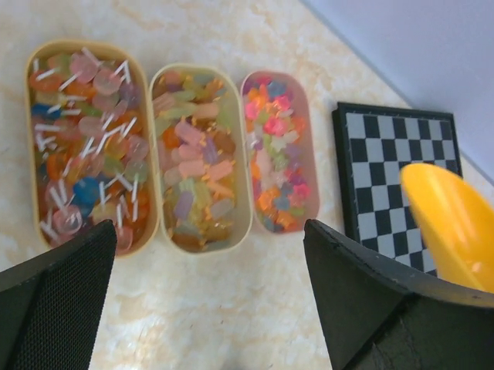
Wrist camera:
How far forward of the tool tip is the yellow-orange scoop, along the tool axis? Roughly is fine.
3 cm
Does the end effector need a leftward or rightward shift to align with the yellow-orange scoop?
right
